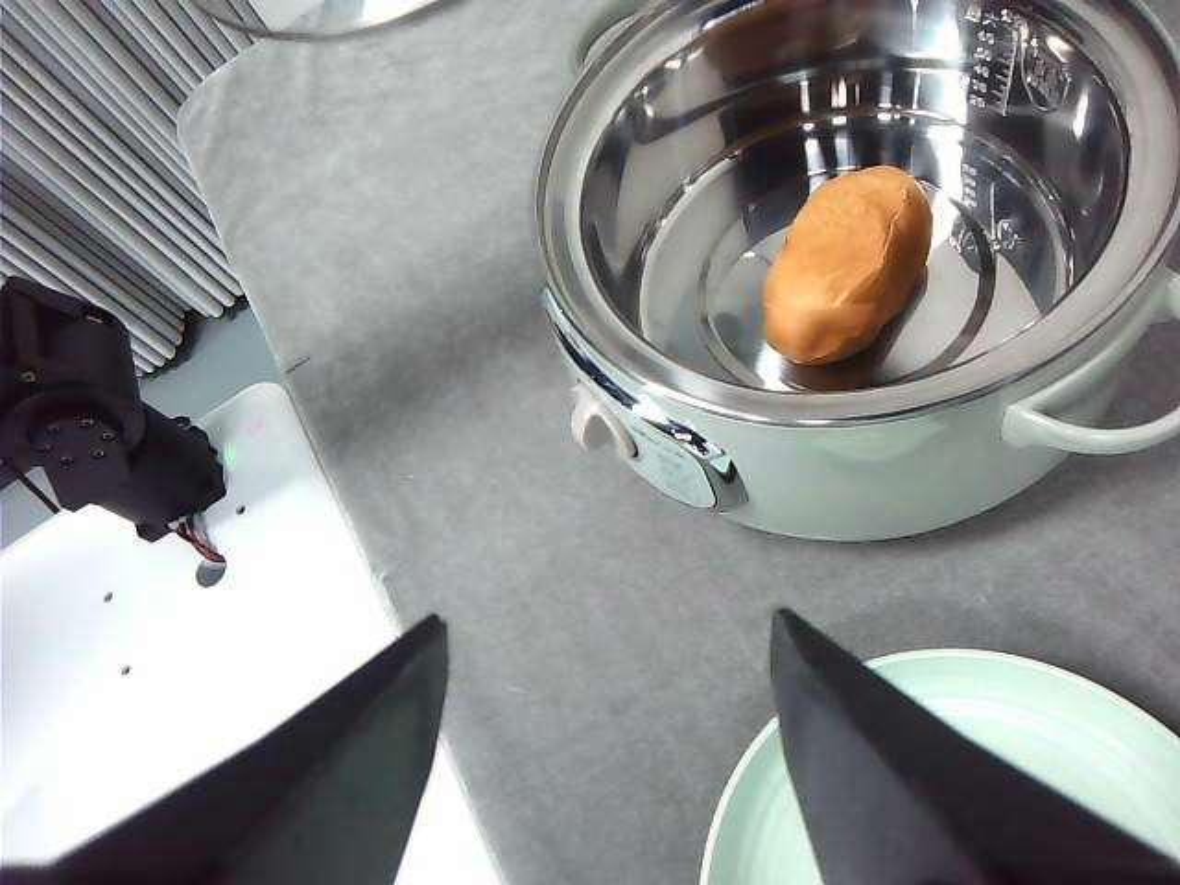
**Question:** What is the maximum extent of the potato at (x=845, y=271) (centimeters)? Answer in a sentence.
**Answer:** Judging from the image, the potato at (x=845, y=271) is about 8.9 centimeters long.

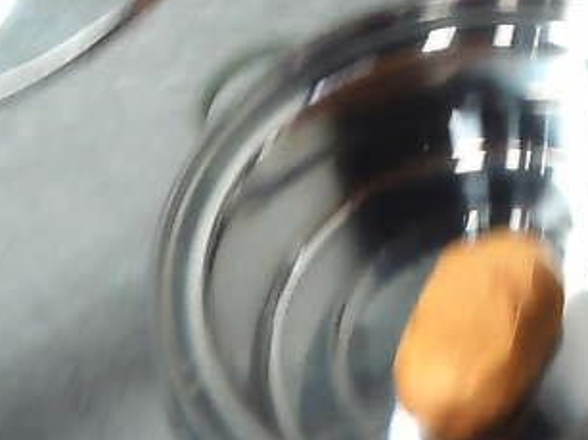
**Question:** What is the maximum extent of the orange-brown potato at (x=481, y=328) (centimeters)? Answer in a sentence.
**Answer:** Judging from the image, the orange-brown potato at (x=481, y=328) is about 9.2 centimeters long.

